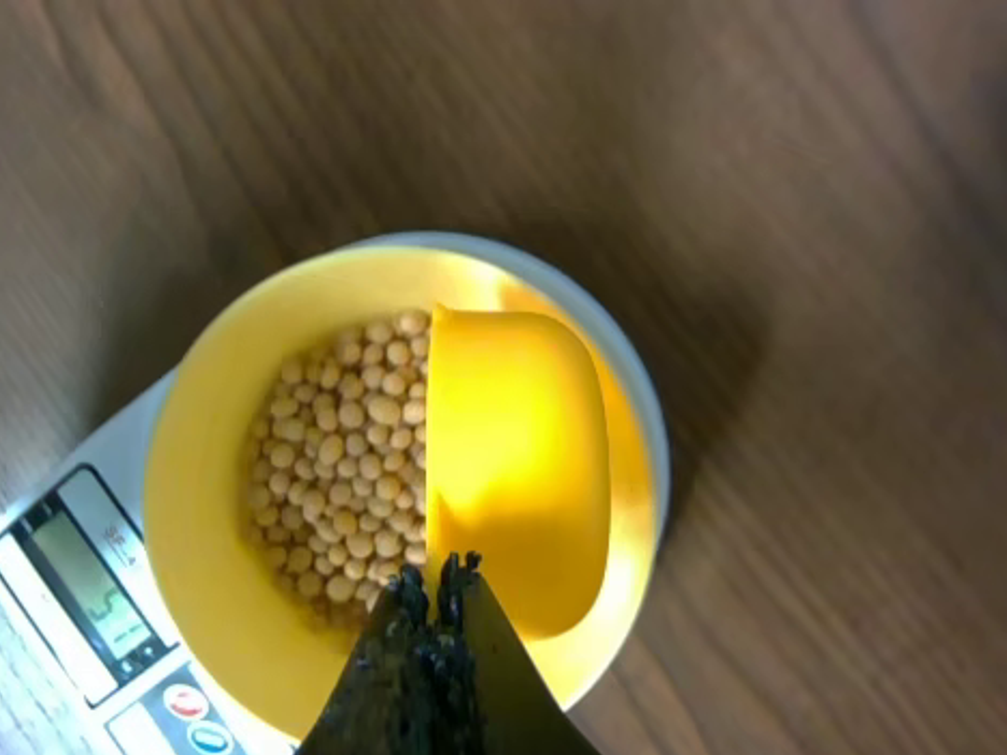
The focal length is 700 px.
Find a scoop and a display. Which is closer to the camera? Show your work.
Scoop: at (517, 497), depth ≈ 10.8 cm
Display: at (106, 605), depth ≈ 23.5 cm
Compare the depths: 10.8 < 23.5
Answer: scoop
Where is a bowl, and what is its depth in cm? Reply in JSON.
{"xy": [274, 657], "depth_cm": 17.8}
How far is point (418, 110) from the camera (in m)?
0.246
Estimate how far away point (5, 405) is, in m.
0.260
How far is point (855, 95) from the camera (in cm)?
23.2
